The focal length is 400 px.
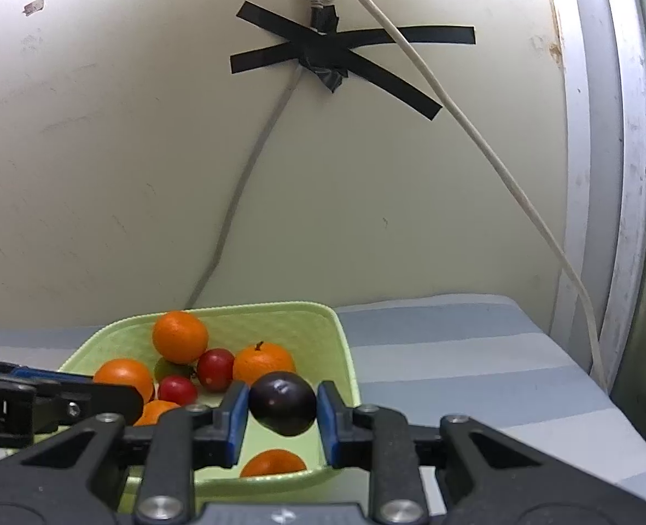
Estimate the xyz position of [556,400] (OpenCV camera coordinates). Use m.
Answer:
(0.158, 0.087, 0.229)

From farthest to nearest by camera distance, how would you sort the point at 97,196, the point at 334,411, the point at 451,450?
the point at 97,196
the point at 334,411
the point at 451,450

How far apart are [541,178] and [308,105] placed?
0.821 feet

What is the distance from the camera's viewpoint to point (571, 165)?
0.368 metres

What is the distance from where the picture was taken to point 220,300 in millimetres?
420

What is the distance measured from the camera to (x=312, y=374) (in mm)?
271

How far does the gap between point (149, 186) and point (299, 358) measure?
0.236m

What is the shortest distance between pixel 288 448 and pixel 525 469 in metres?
0.171

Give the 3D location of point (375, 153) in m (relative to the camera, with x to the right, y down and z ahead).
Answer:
(0.051, -0.103, 0.375)

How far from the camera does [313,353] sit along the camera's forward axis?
0.895 feet

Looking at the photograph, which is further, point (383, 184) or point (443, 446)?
point (383, 184)

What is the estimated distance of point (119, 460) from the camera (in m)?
0.072

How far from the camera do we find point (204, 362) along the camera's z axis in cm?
25.8

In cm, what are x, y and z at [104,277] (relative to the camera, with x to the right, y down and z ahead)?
(-24.3, 1.4, 41.0)

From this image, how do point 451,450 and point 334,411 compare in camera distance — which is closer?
point 451,450

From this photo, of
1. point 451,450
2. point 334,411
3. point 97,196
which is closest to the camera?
point 451,450

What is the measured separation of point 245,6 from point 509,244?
1.161ft

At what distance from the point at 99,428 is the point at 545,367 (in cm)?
29.4

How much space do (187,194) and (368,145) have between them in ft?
0.595

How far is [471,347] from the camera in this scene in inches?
12.17

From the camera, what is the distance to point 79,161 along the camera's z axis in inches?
14.56

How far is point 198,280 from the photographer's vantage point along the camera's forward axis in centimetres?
41.2

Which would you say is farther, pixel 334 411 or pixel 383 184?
pixel 383 184
